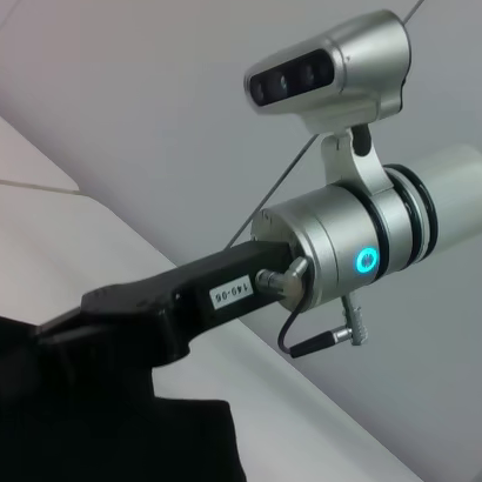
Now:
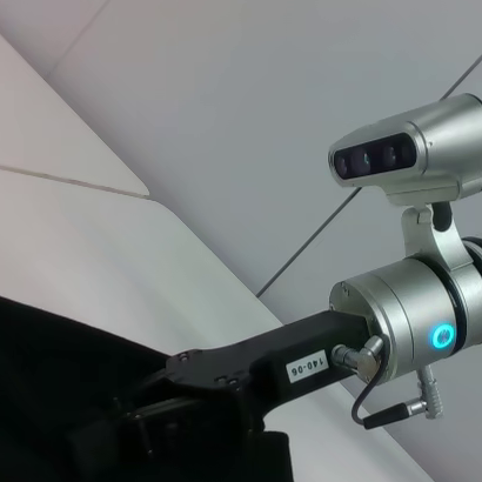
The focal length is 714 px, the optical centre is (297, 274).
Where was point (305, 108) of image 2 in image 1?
[228, 92]
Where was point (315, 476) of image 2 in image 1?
[263, 449]
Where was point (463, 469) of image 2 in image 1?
[412, 432]
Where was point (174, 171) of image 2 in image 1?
[102, 164]
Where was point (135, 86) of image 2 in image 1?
[55, 81]
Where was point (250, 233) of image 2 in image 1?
[185, 221]
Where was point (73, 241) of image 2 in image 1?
out of view
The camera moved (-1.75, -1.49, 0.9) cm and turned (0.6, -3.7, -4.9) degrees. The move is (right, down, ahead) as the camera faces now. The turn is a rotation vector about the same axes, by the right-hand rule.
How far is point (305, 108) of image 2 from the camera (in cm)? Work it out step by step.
Match in image 1: (228, 92)
Lens distortion: small
Corrected for the turn = (228, 92) rotated by (-0.6, 3.7, 4.9) degrees = (290, 97)
Shift in x = 290 - 305 = -15 px
Pixels from centre = 290 - 297 = -7 px
Depth = (focal length × move right - pixels from centre × move ahead) / shift = (714 × (-1.75) - (-7) × 0.9) / (-15) = (-1249.5 - (-6.3)) / (-15) = -1243.2 / (-15) = 82.9 cm
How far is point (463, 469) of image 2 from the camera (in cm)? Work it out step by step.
Match in image 1: (412, 432)
Lens distortion: small
Corrected for the turn = (412, 432) rotated by (-0.6, 3.7, 4.9) degrees = (446, 453)
Shift in x = 446 - 463 = -17 px
Pixels from centre = 446 - 297 = 149 px
Depth = (focal length × move right - pixels from centre × move ahead) / shift = (714 × (-1.75) - 149 × 0.9) / (-17) = (-1249.5 - 134.1) / (-17) = -1383.6 / (-17) = 81.4 cm
